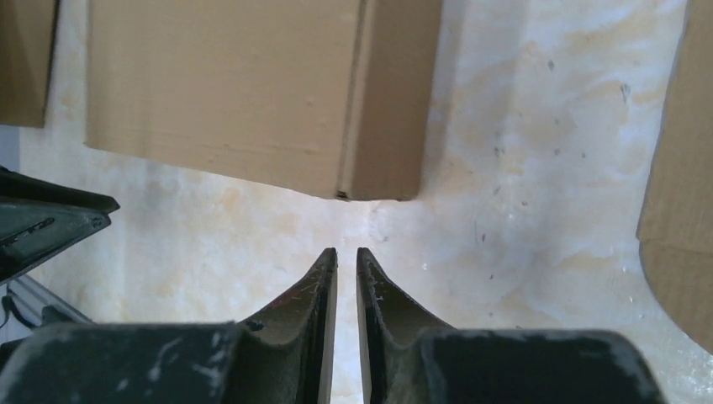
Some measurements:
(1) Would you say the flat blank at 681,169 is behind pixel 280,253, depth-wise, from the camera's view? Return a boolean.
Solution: False
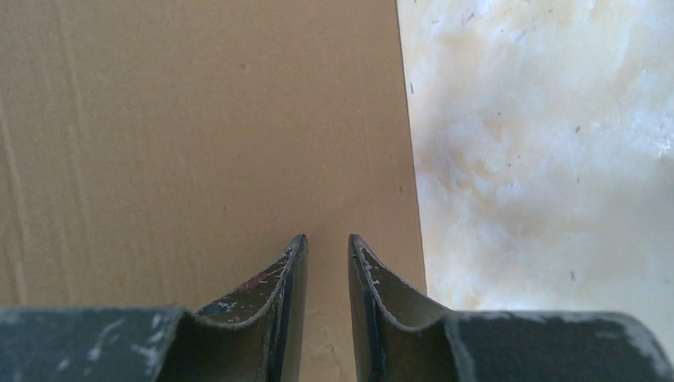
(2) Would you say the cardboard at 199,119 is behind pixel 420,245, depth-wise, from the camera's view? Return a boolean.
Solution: False
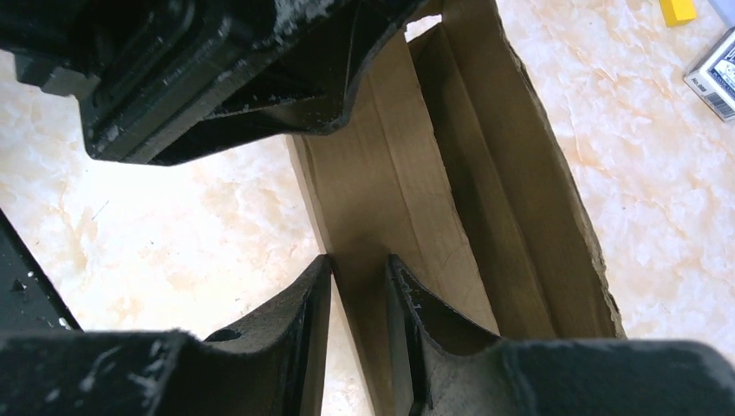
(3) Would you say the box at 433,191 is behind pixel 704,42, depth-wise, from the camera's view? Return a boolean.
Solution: False
